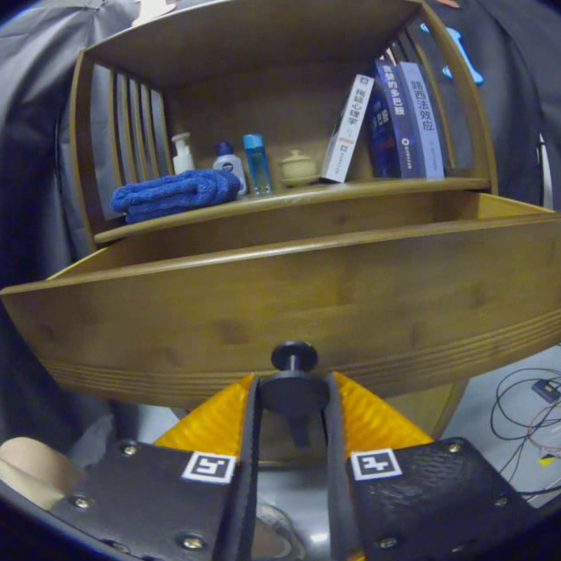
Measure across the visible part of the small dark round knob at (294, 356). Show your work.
Actual size ≈ 2.5 cm
Opposite edges: (271, 356), (317, 356)
Apparent size = 317 - 271 = 46 px
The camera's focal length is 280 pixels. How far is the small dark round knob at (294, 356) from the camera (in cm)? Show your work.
Distance from the camera = focal length × actual size / apparent size = 280 × 2.5 / 46 = 15.2 cm
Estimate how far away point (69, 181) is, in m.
0.57
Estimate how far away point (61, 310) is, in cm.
15.2
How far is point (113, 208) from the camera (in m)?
0.35
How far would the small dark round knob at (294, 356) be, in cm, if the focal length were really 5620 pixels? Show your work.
Distance from the camera = focal length × actual size / apparent size = 5620 × 2.5 / 46 = 305.4 cm
